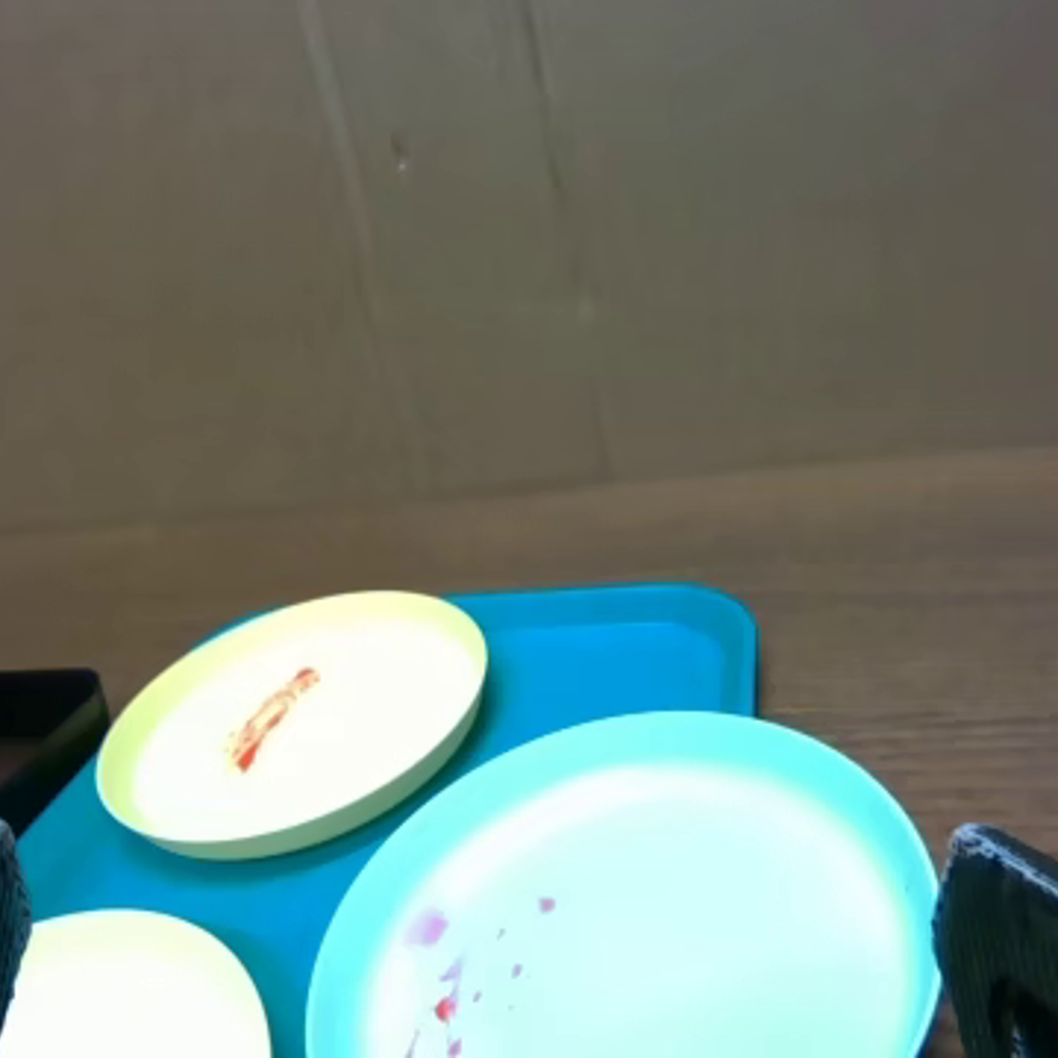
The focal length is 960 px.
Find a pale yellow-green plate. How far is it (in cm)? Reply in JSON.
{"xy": [357, 662], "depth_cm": 48.7}
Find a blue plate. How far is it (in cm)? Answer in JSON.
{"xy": [650, 894], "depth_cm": 30.9}
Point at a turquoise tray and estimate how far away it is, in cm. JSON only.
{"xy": [639, 648], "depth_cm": 44.7}
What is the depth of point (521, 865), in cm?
33.1
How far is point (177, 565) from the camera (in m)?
0.690
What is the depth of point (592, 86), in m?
0.541
